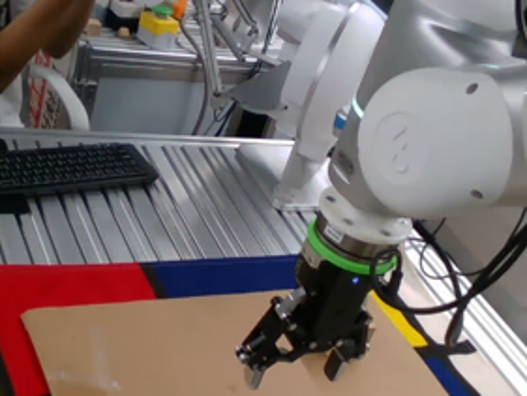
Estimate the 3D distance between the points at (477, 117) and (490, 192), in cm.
4.6
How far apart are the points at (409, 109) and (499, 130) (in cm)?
6.5
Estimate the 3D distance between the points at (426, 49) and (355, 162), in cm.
12.2
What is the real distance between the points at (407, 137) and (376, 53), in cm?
18.2
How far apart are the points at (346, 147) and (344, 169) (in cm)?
2.0
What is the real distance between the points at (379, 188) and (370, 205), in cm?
16.7
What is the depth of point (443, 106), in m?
0.522
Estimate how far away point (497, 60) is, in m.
0.587
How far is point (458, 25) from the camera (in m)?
0.619
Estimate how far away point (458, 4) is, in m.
0.626
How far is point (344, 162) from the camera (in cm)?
74.0
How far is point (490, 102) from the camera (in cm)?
50.0
